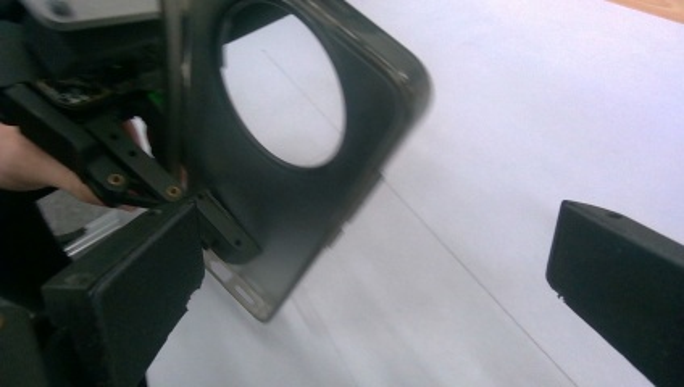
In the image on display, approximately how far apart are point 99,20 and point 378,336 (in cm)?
19.4

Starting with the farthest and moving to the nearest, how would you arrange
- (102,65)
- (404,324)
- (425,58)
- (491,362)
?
(425,58) → (404,324) → (491,362) → (102,65)

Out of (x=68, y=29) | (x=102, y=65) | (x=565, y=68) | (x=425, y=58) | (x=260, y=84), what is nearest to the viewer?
(x=68, y=29)

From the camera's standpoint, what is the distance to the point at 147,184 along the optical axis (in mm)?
150

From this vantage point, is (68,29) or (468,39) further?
(468,39)

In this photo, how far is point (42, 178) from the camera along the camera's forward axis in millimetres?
170

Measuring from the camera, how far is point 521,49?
0.33 meters

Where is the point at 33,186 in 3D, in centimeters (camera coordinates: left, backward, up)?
(15.9, -17.9, 0.3)

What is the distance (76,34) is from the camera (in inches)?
4.66

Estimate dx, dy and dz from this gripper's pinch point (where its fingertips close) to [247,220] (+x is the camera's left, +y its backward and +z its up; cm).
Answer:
(5.1, -4.6, -0.6)

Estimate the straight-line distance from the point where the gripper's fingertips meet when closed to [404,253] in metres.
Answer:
0.13

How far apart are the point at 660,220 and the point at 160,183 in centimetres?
27.8

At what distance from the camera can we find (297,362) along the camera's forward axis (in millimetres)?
202

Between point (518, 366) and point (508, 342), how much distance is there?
0.040 ft

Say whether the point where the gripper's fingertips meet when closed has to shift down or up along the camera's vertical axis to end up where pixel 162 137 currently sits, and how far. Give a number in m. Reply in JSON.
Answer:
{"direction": "up", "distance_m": 0.033}

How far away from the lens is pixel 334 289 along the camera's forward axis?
22.5cm

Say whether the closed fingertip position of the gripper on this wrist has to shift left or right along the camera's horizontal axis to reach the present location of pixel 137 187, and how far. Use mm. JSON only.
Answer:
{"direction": "left", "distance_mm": 98}

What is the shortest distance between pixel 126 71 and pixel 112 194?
5.5 cm

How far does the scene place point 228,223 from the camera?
0.16 m

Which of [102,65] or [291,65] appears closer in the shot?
[102,65]

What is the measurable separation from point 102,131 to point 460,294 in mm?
201

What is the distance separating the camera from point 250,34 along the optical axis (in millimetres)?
451

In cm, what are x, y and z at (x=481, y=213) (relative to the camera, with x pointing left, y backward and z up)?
(-9.5, -23.7, -1.4)

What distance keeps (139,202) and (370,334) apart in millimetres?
141

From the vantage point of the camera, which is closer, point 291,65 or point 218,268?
point 218,268

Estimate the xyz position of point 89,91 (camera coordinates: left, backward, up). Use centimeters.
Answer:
(10.5, -14.5, 4.3)

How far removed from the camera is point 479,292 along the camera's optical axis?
0.673 feet
